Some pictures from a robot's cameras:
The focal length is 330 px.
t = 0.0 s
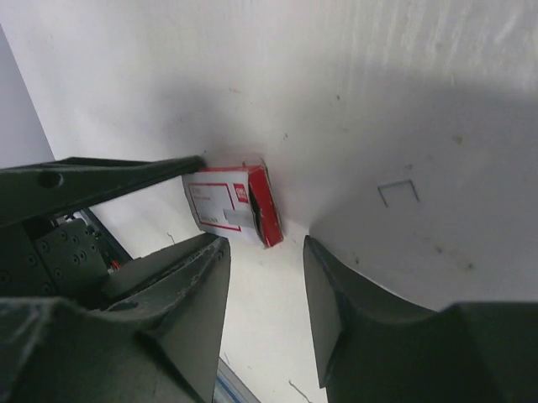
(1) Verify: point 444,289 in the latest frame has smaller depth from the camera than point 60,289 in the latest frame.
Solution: yes
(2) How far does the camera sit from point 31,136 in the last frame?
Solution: 66.1 cm
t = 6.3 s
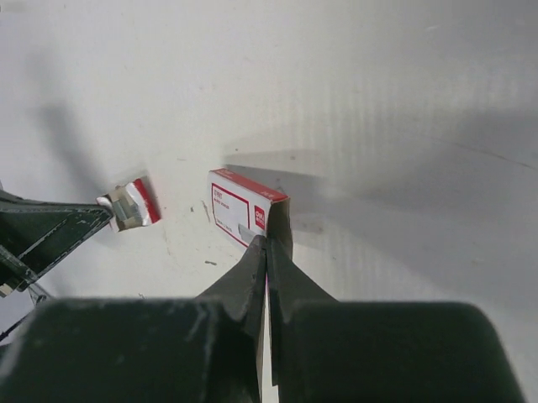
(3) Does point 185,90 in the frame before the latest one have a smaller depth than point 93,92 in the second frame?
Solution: yes
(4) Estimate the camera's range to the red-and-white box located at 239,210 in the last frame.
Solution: 16.2 cm
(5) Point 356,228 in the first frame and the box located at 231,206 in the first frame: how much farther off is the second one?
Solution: 4.1 cm
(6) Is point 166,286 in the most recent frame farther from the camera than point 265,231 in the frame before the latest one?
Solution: yes
